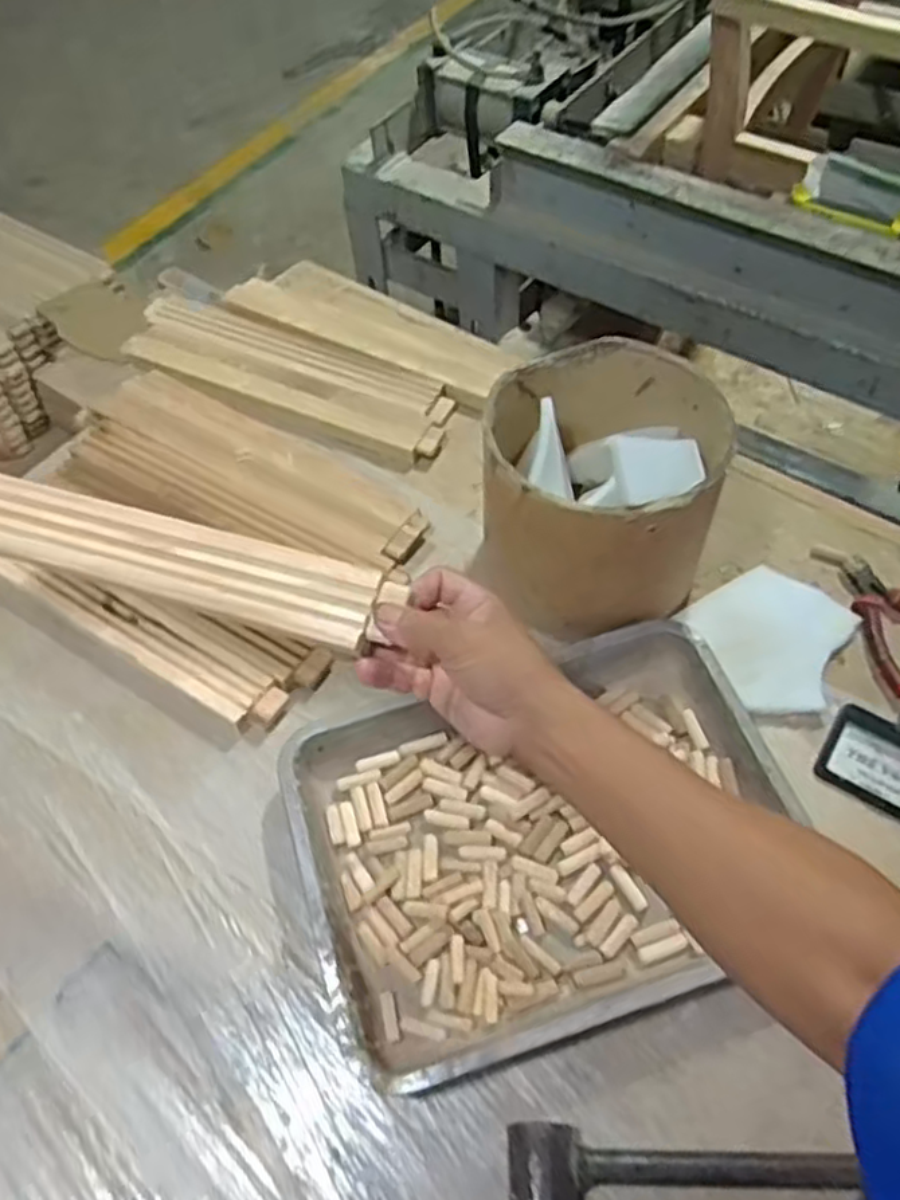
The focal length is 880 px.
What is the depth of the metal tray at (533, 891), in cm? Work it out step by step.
Edge pixels: (311, 935), (785, 777)
Physical size: about 41.0 cm
Apparent size = sqrt((785 - 311)^2 + (935 - 777)^2) = 500 px
Depth = focal length * physical size / apparent size = 880 * 41.0 / 500 = 72.2 cm
